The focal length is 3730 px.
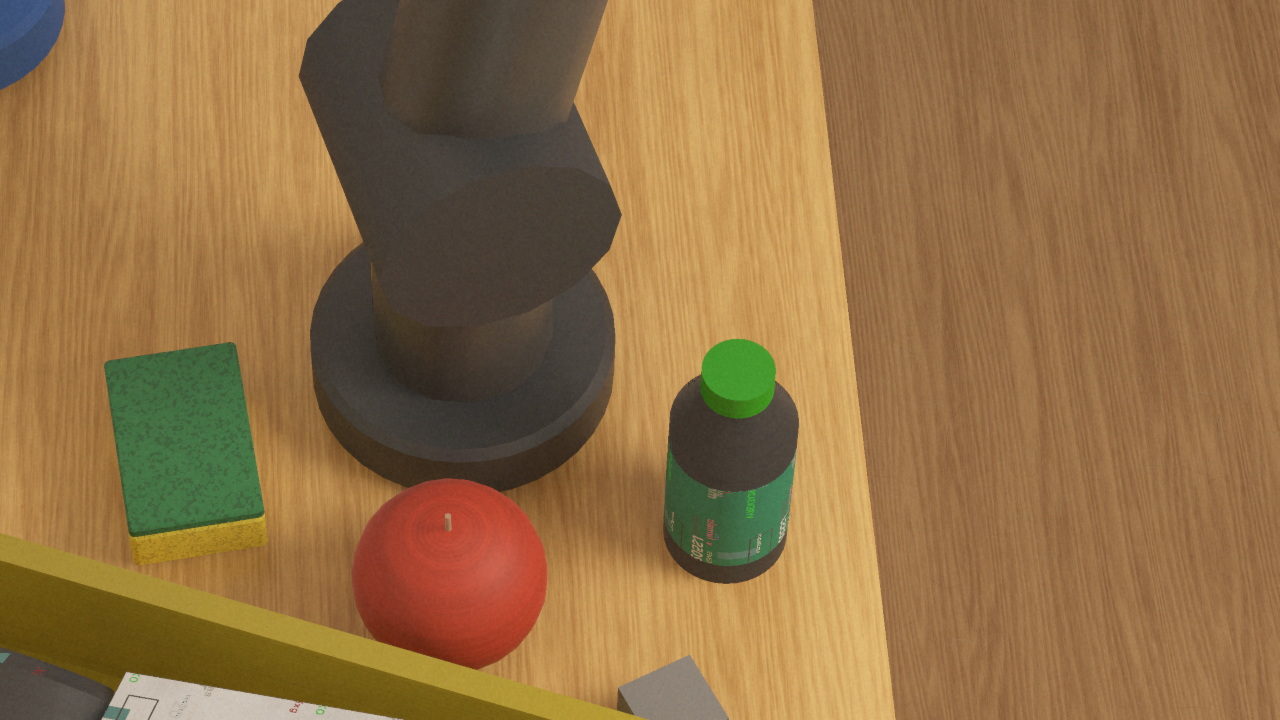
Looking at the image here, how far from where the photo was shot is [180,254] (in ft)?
5.492

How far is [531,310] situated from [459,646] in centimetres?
14.8

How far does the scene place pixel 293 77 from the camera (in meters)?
1.732

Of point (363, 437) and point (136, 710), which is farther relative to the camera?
point (363, 437)

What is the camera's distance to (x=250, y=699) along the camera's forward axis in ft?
4.689

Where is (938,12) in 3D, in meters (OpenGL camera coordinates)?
(0.205, 0.239, -2.566)

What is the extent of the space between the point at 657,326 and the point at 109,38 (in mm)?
301

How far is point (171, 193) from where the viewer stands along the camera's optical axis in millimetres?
1693

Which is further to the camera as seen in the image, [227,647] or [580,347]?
[580,347]

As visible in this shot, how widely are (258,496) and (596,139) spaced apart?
25.8cm

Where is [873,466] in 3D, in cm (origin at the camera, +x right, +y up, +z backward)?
(14.8, -6.7, -235.8)

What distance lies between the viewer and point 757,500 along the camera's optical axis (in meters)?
1.533

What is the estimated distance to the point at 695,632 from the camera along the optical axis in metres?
1.572

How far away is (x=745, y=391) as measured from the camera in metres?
1.492

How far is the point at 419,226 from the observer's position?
1445mm

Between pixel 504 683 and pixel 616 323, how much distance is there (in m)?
0.241

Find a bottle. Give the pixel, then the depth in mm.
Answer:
[730,466], 1512 mm
